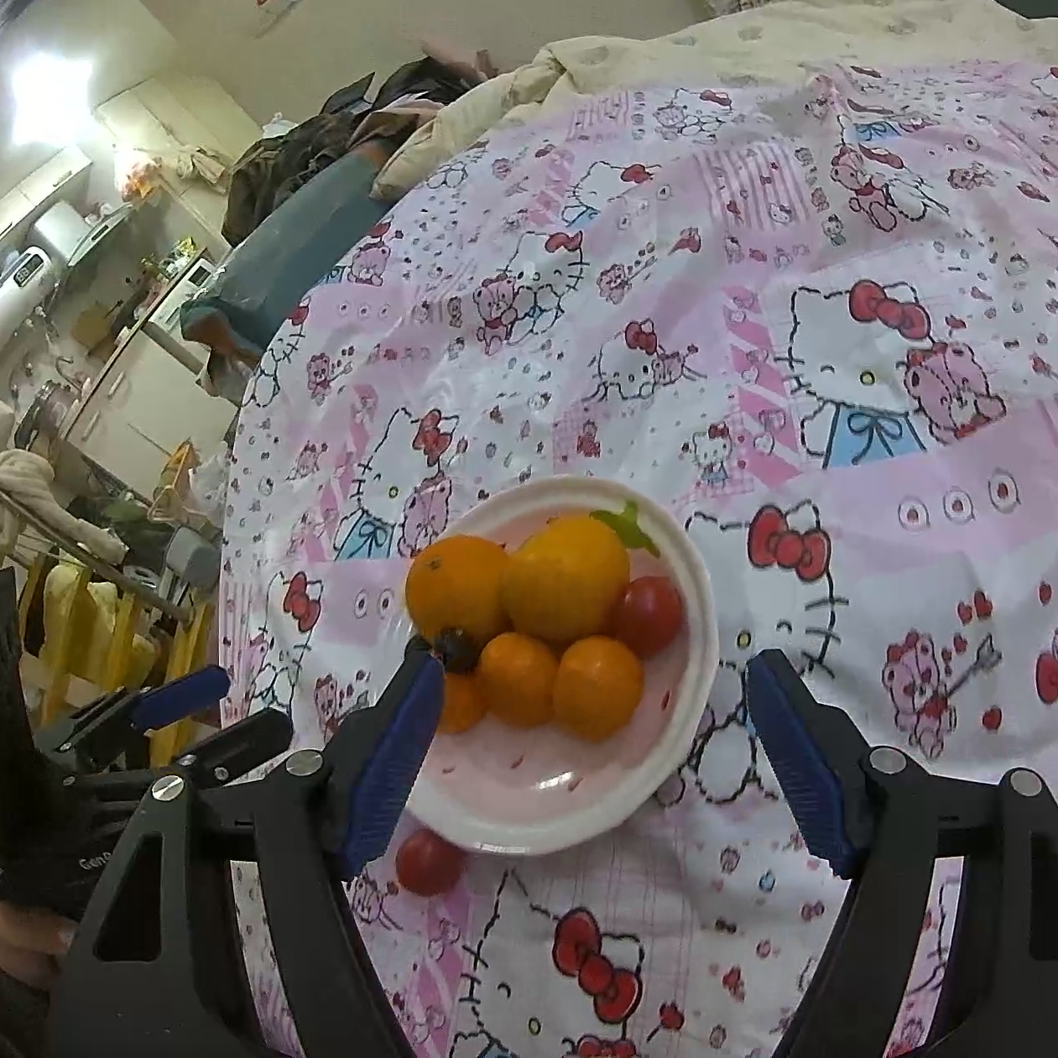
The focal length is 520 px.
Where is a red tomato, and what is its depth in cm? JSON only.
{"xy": [646, 620], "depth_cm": 21.5}
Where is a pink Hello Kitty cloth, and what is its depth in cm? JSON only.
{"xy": [935, 347], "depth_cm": 21.5}
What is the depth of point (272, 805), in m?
0.060
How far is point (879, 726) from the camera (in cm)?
16.8
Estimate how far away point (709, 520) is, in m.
0.245
